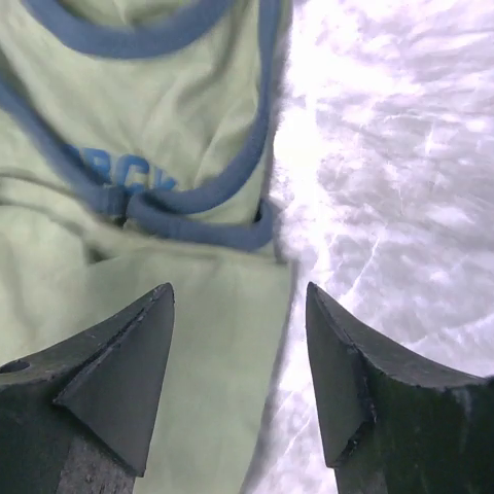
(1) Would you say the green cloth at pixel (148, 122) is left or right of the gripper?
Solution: left
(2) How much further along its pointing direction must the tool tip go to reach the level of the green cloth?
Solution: approximately 0.137 m
